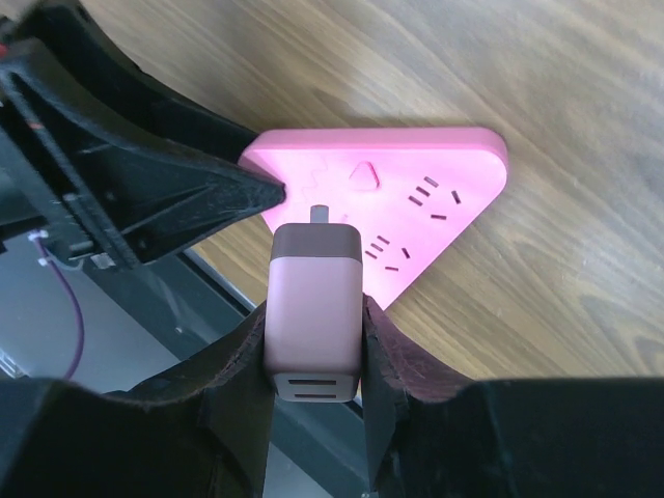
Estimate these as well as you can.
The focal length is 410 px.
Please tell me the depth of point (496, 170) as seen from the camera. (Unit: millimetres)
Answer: Point (496, 170) is at a depth of 179 millimetres.
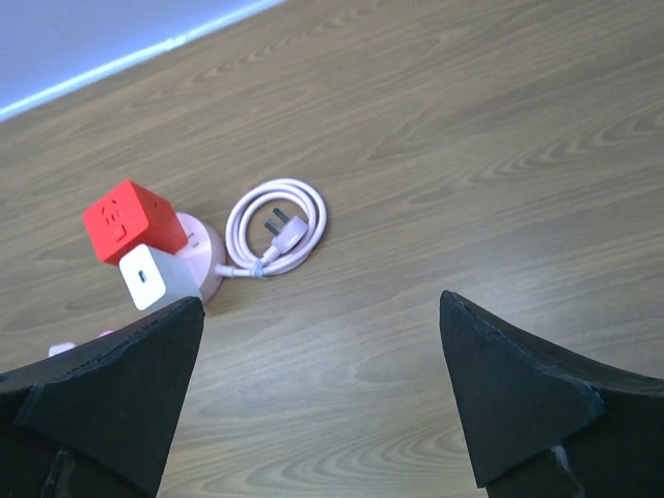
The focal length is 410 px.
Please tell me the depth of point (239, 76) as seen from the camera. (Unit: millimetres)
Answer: Point (239, 76) is at a depth of 487 millimetres.
